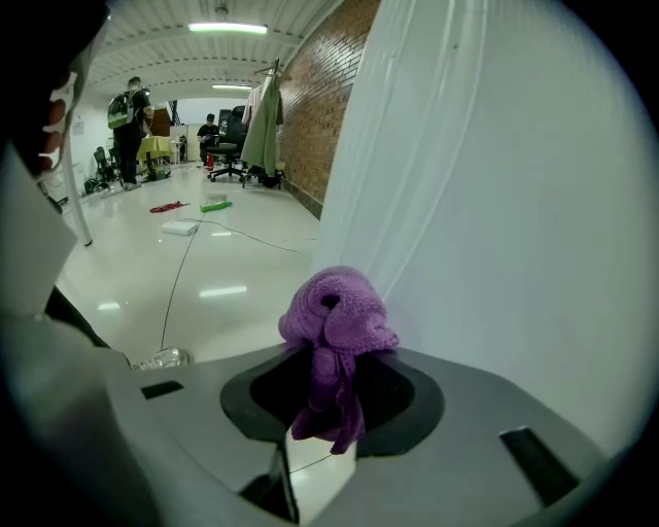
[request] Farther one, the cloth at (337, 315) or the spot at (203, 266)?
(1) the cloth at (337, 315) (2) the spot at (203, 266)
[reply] (2)
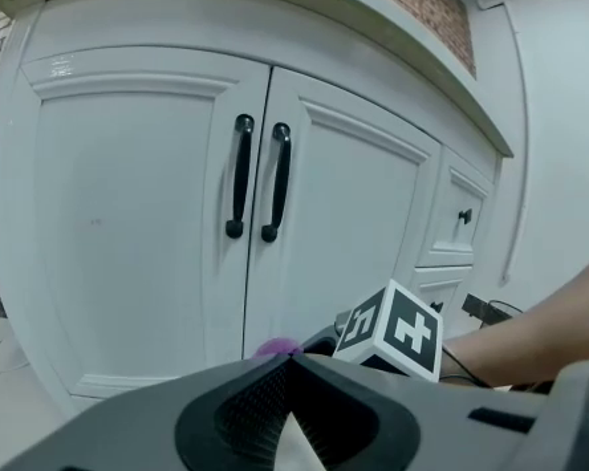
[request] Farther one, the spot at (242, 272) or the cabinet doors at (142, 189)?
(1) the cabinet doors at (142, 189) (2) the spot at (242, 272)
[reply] (2)
